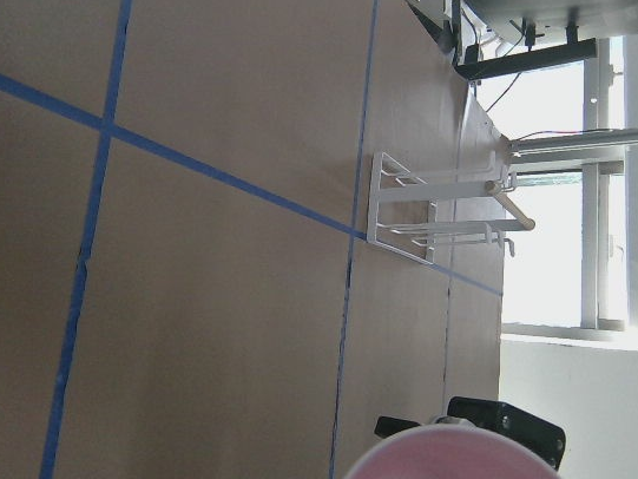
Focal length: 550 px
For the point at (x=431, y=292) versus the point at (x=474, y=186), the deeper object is the point at (x=431, y=292).
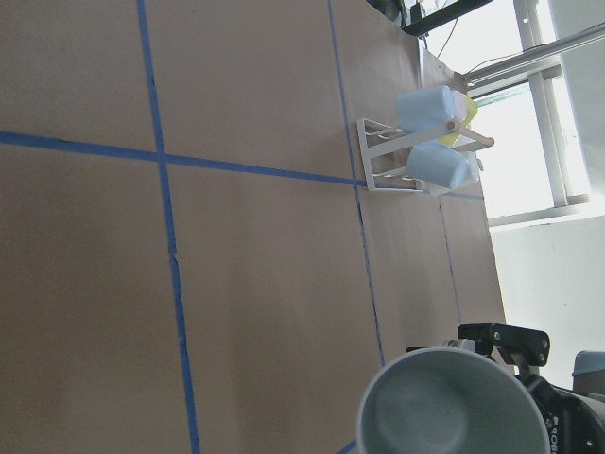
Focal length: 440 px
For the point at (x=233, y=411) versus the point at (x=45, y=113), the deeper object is the point at (x=233, y=411).
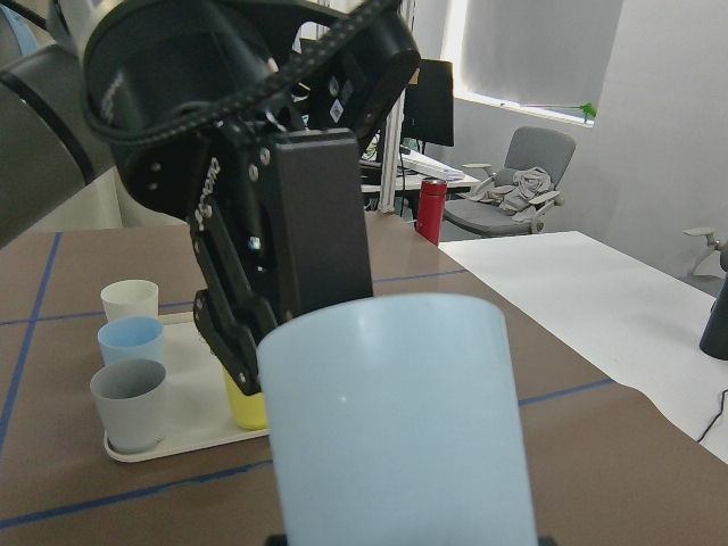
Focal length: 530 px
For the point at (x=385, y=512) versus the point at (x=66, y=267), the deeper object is the point at (x=66, y=267).
